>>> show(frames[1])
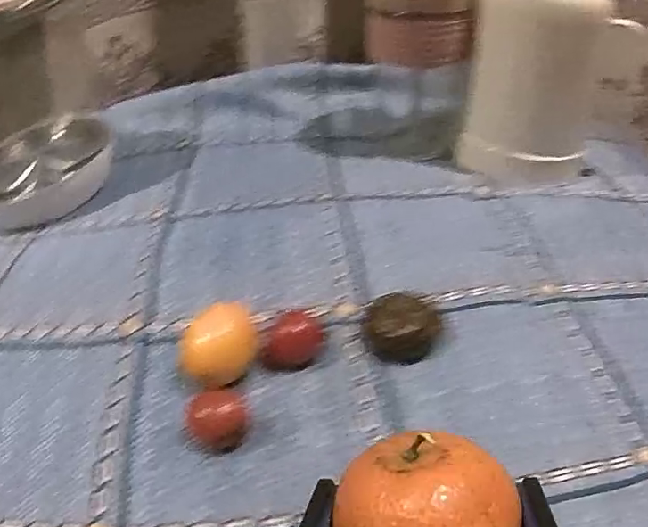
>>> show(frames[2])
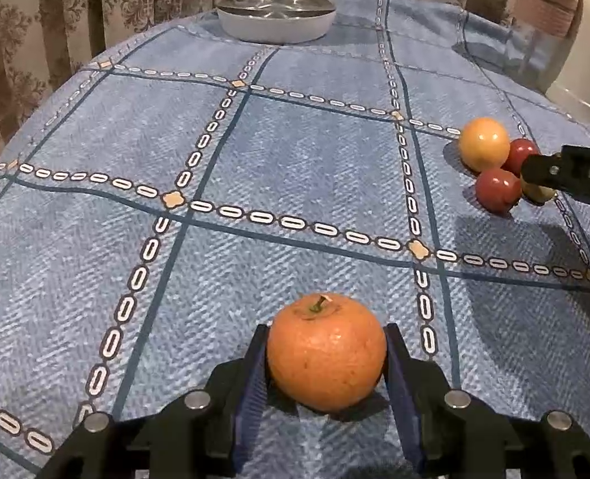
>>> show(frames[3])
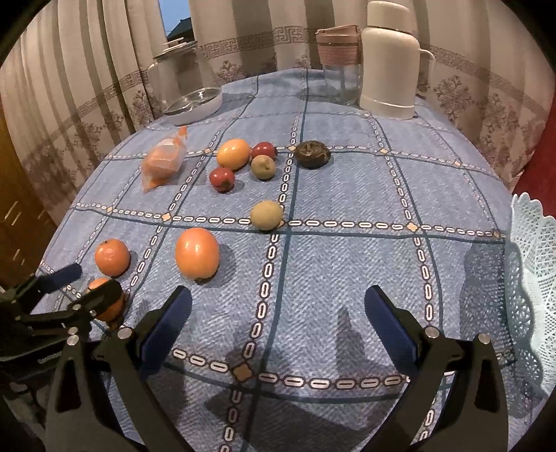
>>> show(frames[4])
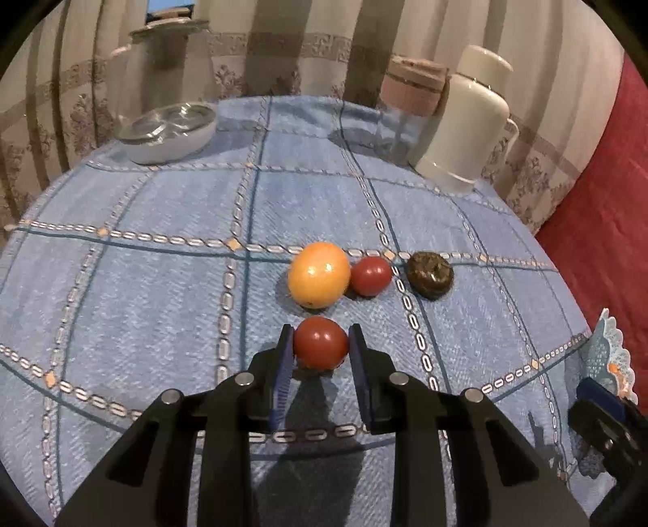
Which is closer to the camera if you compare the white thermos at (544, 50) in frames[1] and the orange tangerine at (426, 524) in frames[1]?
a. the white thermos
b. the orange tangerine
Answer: b
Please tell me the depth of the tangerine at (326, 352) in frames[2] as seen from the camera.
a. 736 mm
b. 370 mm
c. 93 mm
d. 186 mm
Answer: c
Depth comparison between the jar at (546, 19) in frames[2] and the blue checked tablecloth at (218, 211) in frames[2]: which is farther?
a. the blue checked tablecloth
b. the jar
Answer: b
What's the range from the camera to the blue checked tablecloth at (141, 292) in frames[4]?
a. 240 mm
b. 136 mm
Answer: b
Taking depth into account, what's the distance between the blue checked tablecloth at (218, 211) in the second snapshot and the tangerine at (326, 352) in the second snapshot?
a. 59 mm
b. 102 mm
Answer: b
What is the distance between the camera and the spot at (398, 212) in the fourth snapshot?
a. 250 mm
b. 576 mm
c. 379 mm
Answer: a
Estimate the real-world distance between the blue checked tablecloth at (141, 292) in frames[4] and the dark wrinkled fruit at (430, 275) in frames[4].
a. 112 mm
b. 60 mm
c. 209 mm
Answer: c
